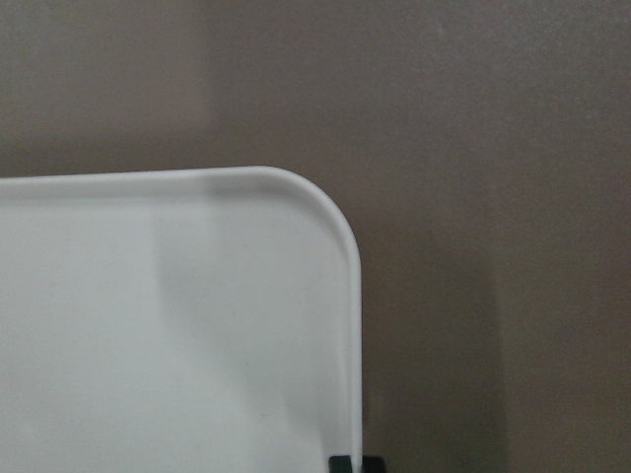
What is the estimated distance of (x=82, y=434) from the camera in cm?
20.0

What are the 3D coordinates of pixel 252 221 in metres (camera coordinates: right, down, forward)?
(-0.026, -0.006, 0.185)

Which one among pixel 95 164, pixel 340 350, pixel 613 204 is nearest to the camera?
pixel 613 204

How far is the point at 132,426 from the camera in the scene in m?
0.20

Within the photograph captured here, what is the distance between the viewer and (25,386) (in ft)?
0.68

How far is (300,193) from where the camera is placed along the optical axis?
0.584 ft

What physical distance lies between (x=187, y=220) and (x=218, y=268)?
0.081ft

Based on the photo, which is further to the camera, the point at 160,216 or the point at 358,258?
the point at 160,216

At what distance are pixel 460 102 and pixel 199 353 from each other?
141mm

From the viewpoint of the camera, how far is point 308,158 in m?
0.18

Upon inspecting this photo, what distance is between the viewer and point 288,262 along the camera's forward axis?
18.1 cm

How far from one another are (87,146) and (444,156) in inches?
6.25

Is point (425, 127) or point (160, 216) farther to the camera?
point (160, 216)

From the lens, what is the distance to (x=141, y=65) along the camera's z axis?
19.7 centimetres

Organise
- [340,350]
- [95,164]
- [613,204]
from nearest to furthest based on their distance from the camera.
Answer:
1. [613,204]
2. [340,350]
3. [95,164]

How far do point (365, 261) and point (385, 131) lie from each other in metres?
0.05

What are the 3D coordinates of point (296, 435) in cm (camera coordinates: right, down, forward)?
(-0.8, 7.9, 18.0)

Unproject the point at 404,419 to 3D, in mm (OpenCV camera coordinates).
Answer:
(34, 72, 177)

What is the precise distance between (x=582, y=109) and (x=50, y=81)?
22.3 centimetres

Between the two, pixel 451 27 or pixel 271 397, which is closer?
pixel 451 27

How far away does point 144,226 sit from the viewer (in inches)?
7.75

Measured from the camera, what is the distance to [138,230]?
0.649 ft
